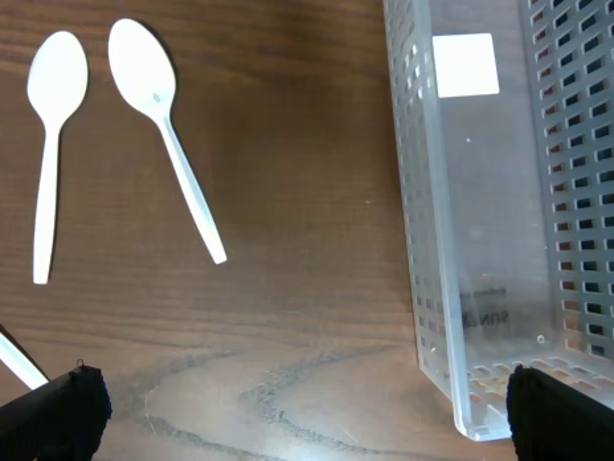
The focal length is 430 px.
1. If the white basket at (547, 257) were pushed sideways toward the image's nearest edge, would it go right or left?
Right.
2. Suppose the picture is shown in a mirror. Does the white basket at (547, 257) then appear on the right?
No.
